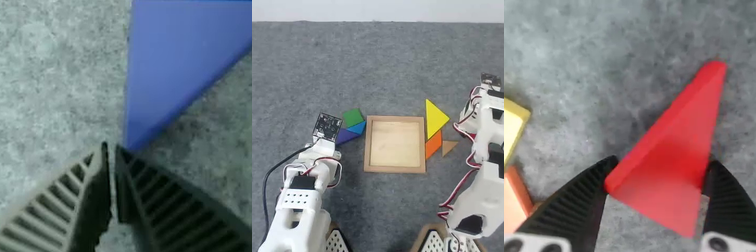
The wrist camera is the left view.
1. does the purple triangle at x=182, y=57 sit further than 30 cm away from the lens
No.
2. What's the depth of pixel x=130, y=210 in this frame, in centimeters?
11.2 cm.
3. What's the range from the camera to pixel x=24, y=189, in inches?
5.9 in.
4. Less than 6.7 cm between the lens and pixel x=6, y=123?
No.
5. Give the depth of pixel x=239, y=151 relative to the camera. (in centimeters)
13.9 cm.
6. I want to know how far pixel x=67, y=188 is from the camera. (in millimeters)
115 mm.
